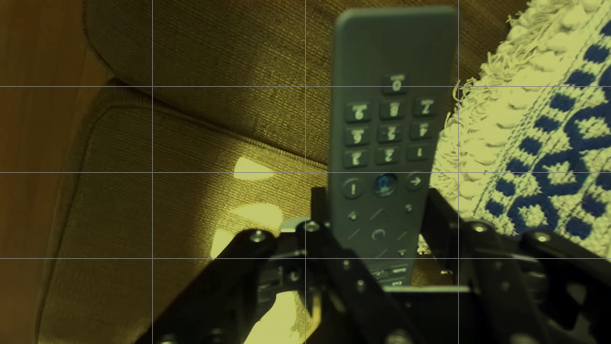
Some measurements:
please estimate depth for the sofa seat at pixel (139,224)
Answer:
45.6 centimeters
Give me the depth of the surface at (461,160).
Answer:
37.1 centimeters
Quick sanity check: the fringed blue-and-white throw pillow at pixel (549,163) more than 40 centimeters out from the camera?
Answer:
No
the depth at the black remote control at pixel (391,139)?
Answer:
13.4 centimeters
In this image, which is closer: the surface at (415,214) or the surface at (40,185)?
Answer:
The surface at (415,214)
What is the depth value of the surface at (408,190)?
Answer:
14.7 centimeters
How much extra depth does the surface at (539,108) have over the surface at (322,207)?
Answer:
17.4 centimeters
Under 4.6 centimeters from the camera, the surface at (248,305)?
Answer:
No
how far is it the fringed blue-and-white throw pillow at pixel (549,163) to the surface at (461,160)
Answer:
8.3 centimeters
